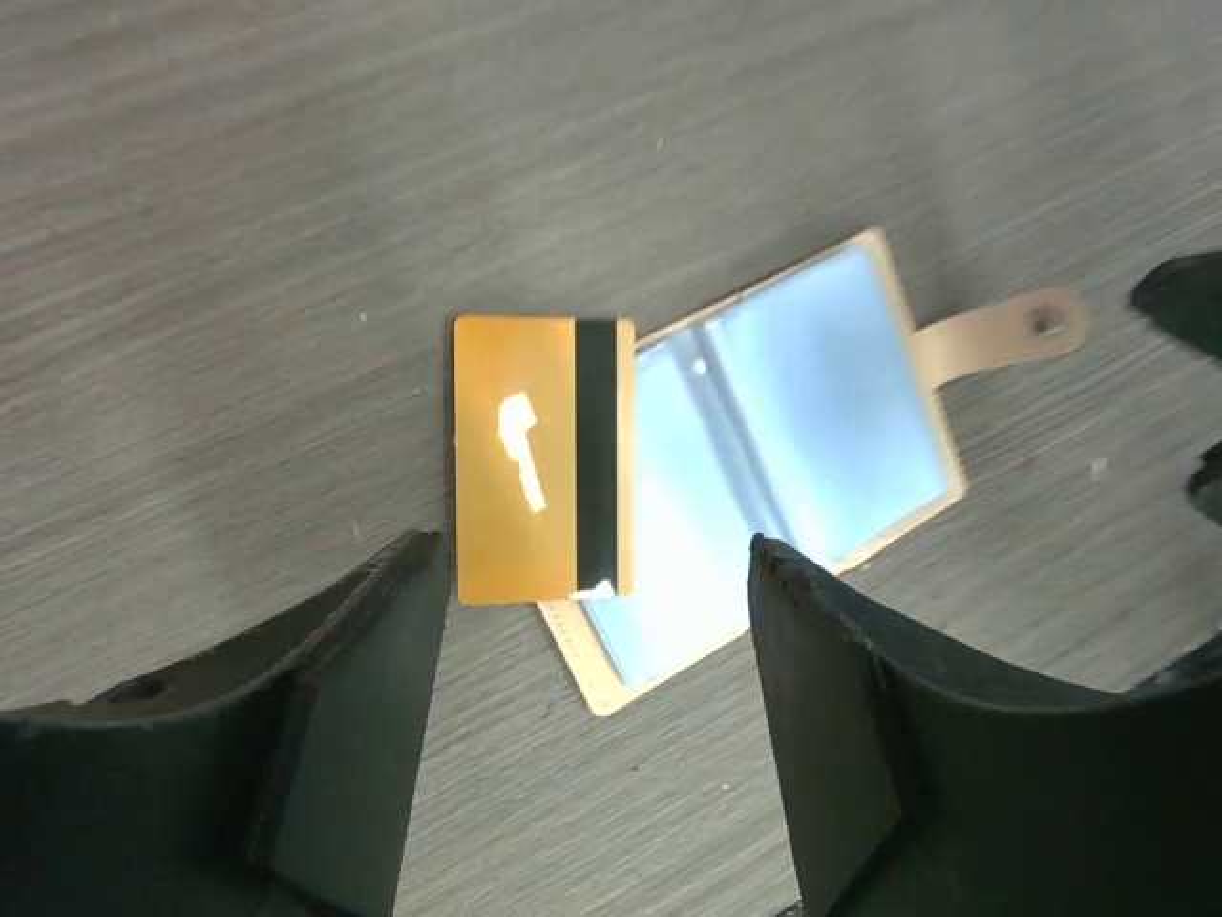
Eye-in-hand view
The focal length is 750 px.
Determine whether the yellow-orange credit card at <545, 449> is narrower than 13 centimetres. Yes
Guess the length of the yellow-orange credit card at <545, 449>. 8.4 centimetres
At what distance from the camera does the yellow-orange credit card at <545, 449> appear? 22.6 centimetres
